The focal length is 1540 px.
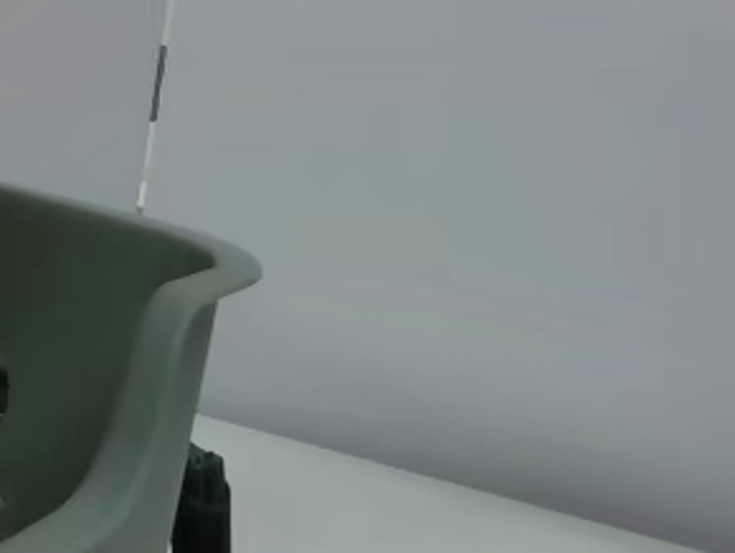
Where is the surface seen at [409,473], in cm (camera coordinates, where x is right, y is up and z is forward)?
(2.3, -10.8, 84.6)

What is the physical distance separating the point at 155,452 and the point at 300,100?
1.901 ft

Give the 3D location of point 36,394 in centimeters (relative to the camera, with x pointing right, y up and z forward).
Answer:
(-7.8, -2.8, 36.2)

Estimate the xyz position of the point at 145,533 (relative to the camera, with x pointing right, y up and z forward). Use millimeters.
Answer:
(-45, -52, 306)

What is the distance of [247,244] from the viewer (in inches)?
34.06

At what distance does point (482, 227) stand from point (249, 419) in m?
0.174

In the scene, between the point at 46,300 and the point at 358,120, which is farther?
the point at 358,120

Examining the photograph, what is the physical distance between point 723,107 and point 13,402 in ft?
1.708

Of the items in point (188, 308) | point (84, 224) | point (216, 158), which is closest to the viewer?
point (188, 308)

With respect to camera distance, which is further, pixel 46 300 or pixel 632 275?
pixel 632 275

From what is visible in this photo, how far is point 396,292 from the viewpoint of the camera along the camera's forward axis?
2.791 feet

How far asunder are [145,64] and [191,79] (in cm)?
2.6

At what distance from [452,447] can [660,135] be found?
0.200 metres

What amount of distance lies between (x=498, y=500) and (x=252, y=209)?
0.210 metres

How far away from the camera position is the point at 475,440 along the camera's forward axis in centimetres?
85.4

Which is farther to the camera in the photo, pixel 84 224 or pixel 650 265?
pixel 650 265

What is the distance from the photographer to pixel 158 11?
845mm

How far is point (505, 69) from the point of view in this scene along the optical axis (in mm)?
820

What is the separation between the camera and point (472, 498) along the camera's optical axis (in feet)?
2.694

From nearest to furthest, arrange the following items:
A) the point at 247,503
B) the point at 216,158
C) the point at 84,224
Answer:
the point at 84,224 < the point at 247,503 < the point at 216,158

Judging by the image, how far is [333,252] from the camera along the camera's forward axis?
85.5 centimetres

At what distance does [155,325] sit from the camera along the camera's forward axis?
272 millimetres

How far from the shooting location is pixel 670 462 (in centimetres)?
83.0
